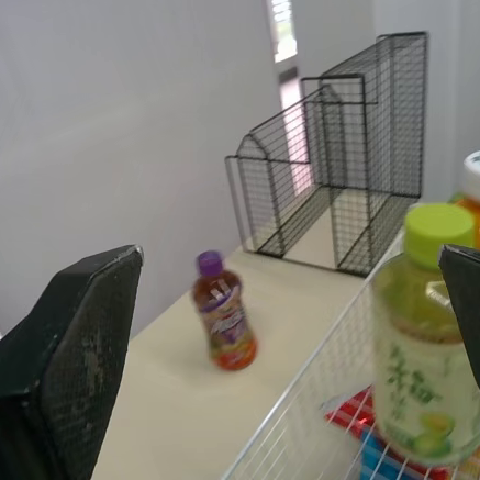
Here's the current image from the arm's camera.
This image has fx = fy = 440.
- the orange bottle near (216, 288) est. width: 5cm
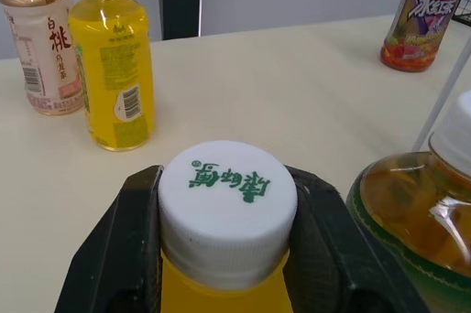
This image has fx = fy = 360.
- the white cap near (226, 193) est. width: 3cm
